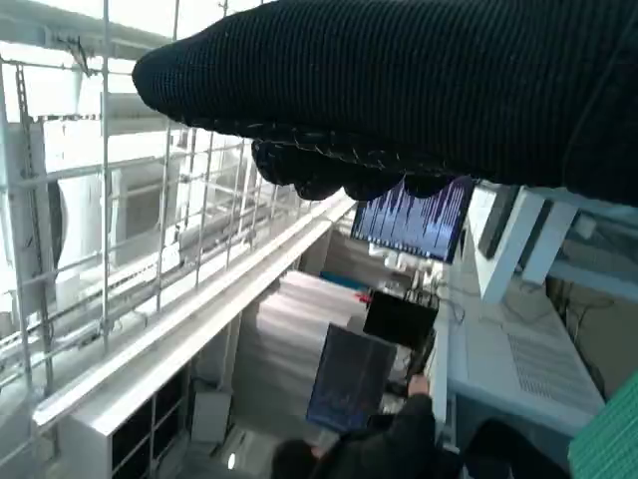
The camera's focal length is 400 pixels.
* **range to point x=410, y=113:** 6 cm
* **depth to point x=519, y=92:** 5 cm
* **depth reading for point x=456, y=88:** 6 cm
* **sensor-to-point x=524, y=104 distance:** 5 cm
